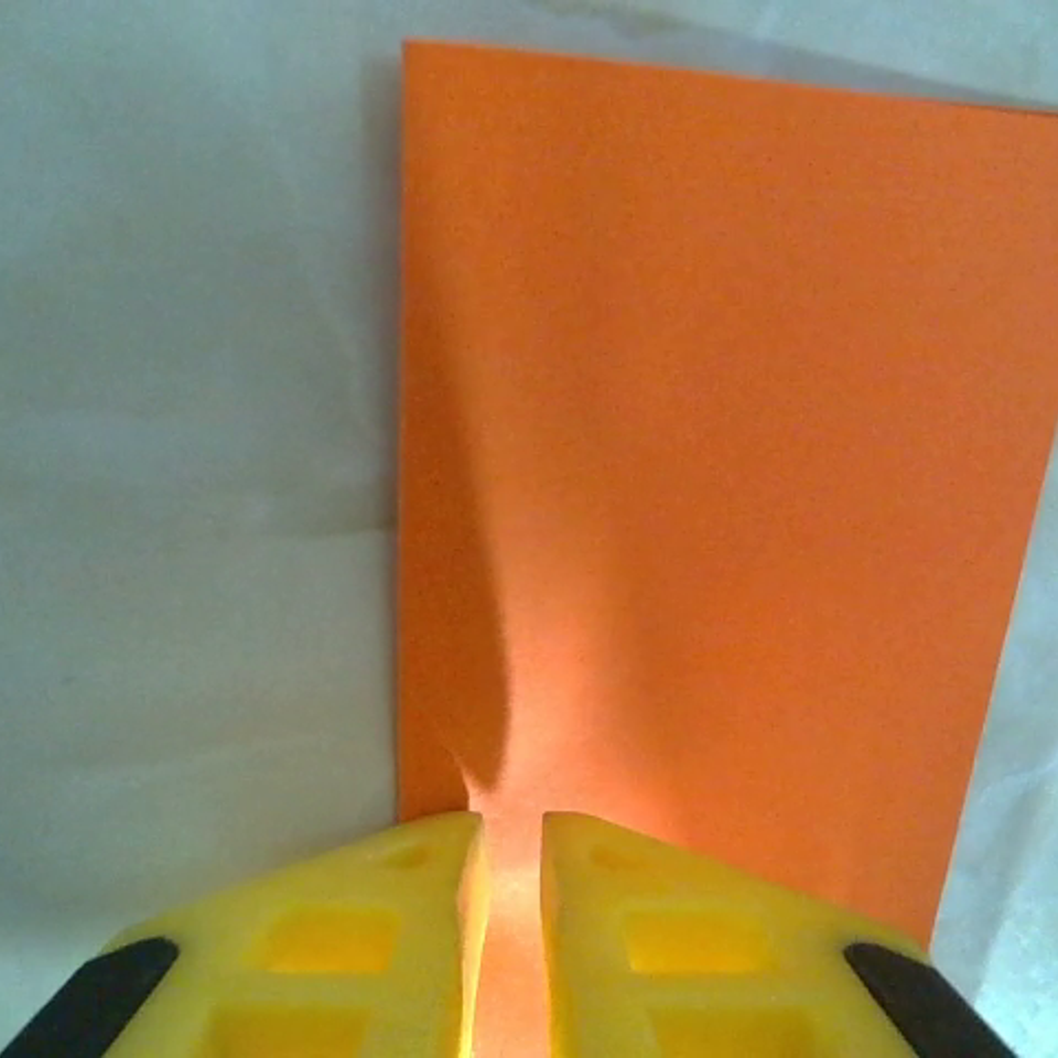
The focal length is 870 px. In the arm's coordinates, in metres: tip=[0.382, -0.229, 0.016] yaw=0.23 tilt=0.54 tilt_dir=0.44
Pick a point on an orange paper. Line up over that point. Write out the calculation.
Orange paper: at (737, 441)
Where the gripper would land: (501, 844)
Offset right in the picture ≈ 0.027 m
Offset up in the picture ≈ 0.042 m
Picture right, in the arm's axes = (cos(yaw), sin(yaw)) = (cos(0.23), sin(0.23)) = (0.974, 0.228)
Picture up, in the arm's axes = (-sin(yaw), cos(yaw)) = (-0.228, 0.974)
Move = offset right × picture right + offset up × picture up = 0.027 × (0.974, 0.228) + 0.042 × (-0.228, 0.974) = (0.017, 0.047) m
Goal = tip + move = (0.382, -0.229) + (0.017, 0.047) = (0.399, -0.182) m
Distance to move = √(0.017² + 0.047²) = 0.050 m
Lined up before moving (within 0.02 m)? 0.050 ≥ 0.02, so no
